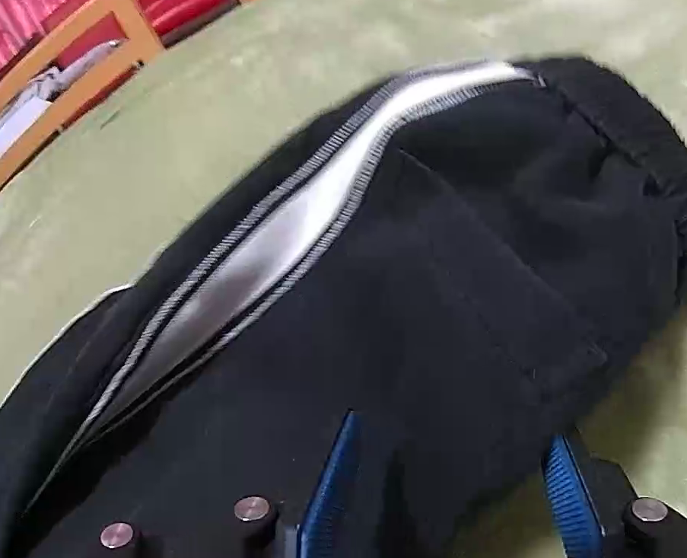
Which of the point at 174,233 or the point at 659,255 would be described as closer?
the point at 659,255

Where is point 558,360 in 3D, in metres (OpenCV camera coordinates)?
(0.059, 0.023, 0.120)

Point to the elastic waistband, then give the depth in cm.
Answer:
(661,155), 16.5 cm

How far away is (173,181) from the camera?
49.9 centimetres

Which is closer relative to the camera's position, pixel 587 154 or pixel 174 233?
pixel 587 154

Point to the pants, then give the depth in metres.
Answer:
[441, 269], 0.168 metres

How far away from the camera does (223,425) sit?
22.6cm

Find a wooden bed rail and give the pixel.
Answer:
(84, 17)

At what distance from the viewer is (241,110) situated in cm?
54.7

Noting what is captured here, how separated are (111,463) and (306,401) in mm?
148

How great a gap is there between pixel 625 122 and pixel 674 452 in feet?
0.481

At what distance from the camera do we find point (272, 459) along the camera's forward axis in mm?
195

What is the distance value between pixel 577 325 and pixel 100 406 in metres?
0.253

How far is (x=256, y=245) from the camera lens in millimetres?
253

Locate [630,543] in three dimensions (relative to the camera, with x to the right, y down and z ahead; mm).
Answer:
(45, 45, 58)

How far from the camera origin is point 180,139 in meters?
0.582

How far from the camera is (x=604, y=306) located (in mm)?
130

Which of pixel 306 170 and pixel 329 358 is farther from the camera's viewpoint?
pixel 306 170

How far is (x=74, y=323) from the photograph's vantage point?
0.350 meters

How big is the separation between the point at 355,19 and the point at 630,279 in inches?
24.21
